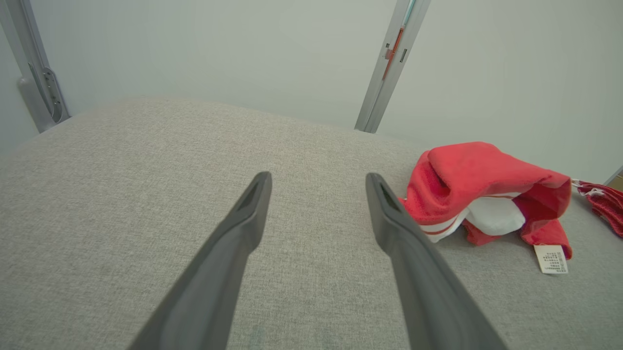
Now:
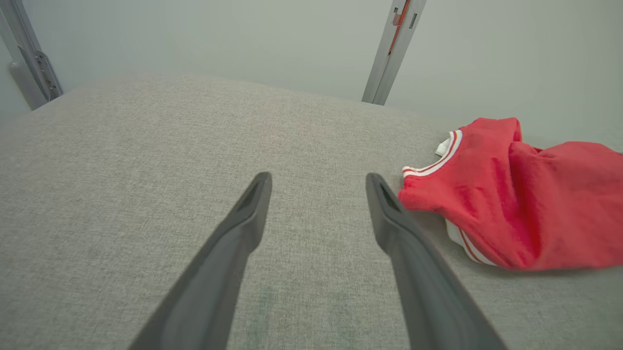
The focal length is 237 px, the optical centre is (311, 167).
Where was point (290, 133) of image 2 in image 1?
[286, 161]
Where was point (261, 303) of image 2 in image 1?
[254, 319]
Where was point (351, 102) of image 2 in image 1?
[344, 130]
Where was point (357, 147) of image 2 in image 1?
[346, 175]
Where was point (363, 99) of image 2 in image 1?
[356, 126]
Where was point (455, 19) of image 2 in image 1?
[442, 55]
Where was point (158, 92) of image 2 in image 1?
[165, 118]
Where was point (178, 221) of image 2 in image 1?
[182, 242]
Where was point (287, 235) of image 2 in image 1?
[280, 257]
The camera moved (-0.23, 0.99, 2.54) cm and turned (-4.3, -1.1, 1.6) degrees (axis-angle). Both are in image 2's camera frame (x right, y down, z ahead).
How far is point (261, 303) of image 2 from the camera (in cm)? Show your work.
Same point in image 1: (254, 319)
Lens distortion: small
Without the rotation = (254, 319) rotated by (4.3, 1.1, -1.6) degrees = (265, 296)
Disparity in y = 296 − 303 = -7 px, too small to triangulate
Estimated depth ≈ 14.6 cm
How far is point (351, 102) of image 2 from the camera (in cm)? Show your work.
Same point in image 1: (344, 130)
Lens distortion: small
Without the rotation = (344, 130) rotated by (4.3, 1.1, -1.6) degrees = (348, 110)
Disparity in y = 110 − 102 = 8 px, too small to triangulate
Estimated depth ≈ 41.2 cm
